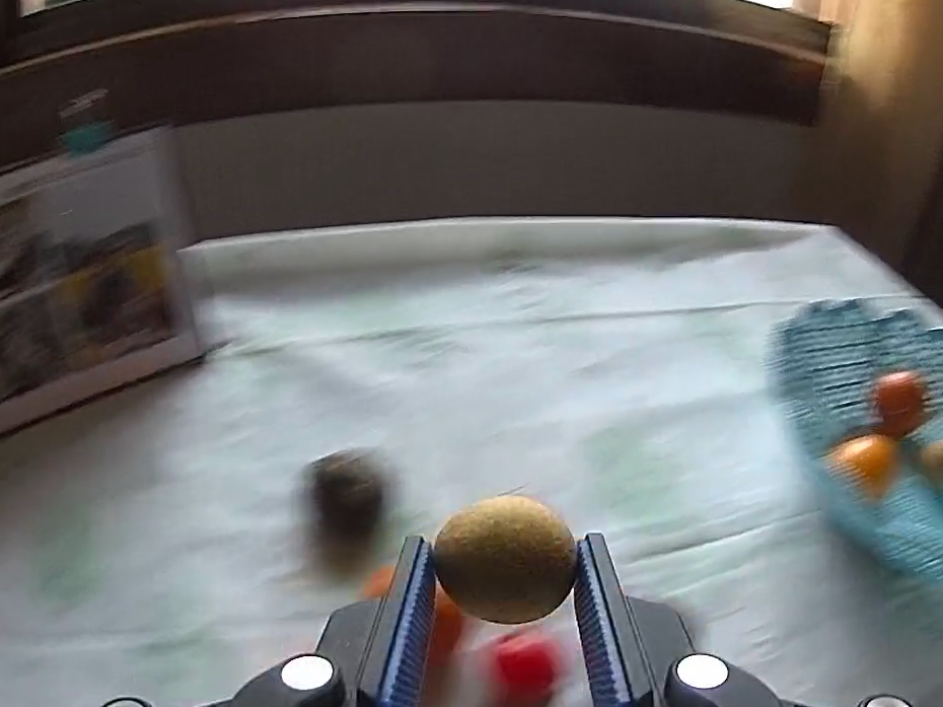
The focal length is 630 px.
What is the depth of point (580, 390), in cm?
35.2
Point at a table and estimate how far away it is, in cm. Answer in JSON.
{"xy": [4, 588], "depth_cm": 20.7}
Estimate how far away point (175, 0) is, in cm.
58.4
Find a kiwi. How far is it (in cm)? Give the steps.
Location: (506, 558)
Endpoints: (495, 497), (518, 624)
Apparent span = √((518 - 495)² + (624 - 497)²) = 129 px
Actual span ≈ 2.5 cm
Distance from the camera = focal length × actual span / apparent span = 630 × 2.5 / 129 = 12.2 cm
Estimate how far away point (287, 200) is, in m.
0.68
